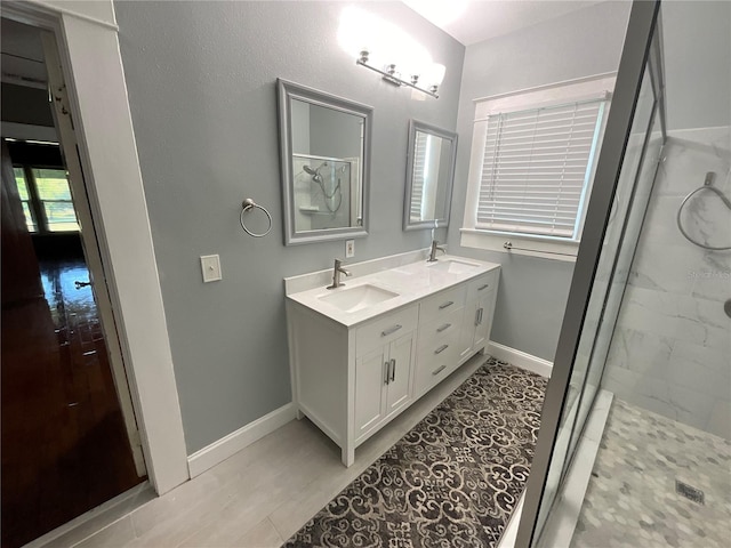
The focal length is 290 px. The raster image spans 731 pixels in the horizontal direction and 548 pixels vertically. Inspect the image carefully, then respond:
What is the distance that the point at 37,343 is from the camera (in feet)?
8.58

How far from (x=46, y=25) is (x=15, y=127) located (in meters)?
5.01

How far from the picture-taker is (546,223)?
6.97ft

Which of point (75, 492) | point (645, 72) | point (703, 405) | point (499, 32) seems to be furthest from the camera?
point (499, 32)

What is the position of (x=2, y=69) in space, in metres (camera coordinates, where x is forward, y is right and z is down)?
(1.94, -2.41, -1.36)

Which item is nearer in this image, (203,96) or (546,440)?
(546,440)

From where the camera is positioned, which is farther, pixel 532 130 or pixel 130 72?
pixel 532 130

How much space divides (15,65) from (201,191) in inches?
76.8

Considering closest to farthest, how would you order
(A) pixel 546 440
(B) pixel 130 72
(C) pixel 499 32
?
(A) pixel 546 440 → (B) pixel 130 72 → (C) pixel 499 32

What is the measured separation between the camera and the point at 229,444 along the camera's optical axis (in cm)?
155

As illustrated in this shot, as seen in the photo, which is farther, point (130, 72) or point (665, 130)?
point (665, 130)

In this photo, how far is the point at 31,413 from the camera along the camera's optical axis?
1.79 meters

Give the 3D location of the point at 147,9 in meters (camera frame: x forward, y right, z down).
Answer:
(1.01, -0.75, -0.91)

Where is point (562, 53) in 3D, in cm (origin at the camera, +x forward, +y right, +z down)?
(189, 127, -143)

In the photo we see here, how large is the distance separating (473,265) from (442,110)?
4.05 ft

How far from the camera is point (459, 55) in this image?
2.26 metres

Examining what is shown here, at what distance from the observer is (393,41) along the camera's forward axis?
69.2 inches

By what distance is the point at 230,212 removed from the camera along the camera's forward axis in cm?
134

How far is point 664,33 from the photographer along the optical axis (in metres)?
0.81

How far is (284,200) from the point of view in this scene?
1.49 meters

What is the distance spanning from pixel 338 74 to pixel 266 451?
6.83 feet

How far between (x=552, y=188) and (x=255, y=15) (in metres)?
2.03

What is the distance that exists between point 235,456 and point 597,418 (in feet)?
6.65
